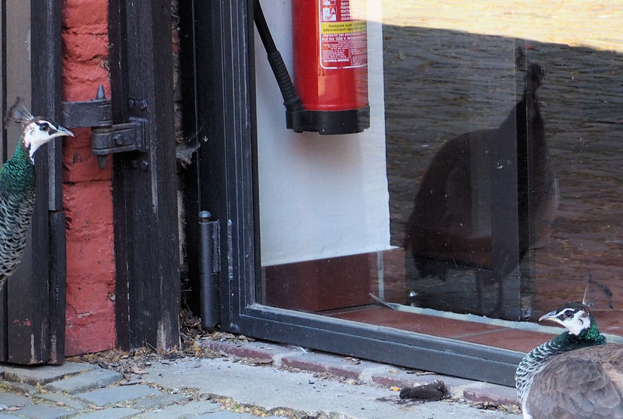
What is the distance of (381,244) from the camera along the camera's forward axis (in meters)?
11.5

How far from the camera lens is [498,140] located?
10558 mm

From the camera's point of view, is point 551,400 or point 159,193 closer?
point 551,400

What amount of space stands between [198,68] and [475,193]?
4.92 feet

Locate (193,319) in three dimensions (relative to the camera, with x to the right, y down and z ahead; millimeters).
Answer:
(-466, 432, 11989)

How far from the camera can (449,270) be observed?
1105 centimetres

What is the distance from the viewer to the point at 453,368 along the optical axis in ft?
34.3

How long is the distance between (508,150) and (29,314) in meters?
1.82

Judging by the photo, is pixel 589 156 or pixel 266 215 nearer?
pixel 589 156

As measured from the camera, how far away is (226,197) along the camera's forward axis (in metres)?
11.7

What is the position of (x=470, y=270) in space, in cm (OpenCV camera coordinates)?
(57, 22, 1091)

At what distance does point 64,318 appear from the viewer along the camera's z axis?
11004 millimetres

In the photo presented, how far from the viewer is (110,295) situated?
11.3 m

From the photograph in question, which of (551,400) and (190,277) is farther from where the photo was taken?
(190,277)

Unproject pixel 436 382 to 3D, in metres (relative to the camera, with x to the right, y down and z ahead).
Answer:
(0.42, 0.58, 10.18)

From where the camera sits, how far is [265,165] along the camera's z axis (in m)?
11.8

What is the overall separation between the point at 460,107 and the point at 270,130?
119 cm

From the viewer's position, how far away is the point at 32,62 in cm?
1052

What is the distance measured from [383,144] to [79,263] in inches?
49.7

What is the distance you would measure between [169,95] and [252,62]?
0.42m

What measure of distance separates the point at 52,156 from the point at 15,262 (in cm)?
90
